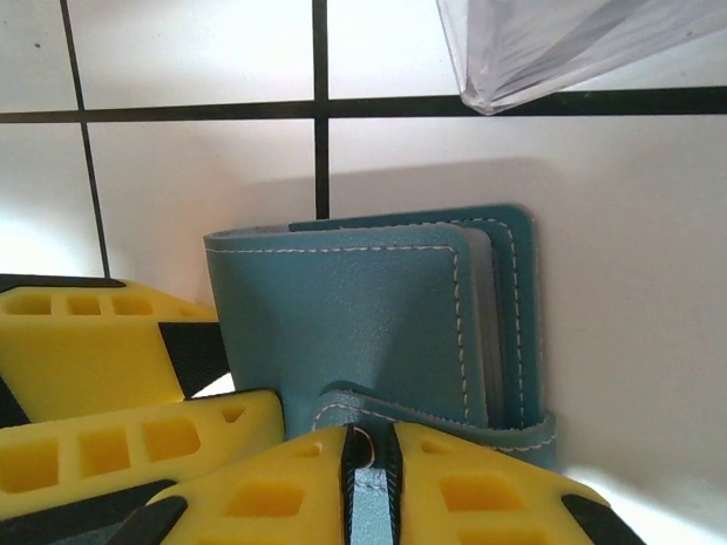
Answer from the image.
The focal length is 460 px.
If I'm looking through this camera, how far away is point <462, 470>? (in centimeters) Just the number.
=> 7.0
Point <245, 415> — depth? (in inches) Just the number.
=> 4.0
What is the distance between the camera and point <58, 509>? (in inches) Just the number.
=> 2.8
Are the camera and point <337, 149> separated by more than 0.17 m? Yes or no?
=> no
